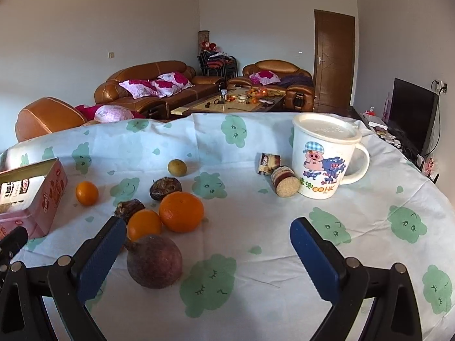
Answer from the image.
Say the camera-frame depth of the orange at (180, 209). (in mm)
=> 198 mm.
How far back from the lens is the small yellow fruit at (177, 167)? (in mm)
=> 300 mm.
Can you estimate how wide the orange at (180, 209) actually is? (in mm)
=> 47 mm.
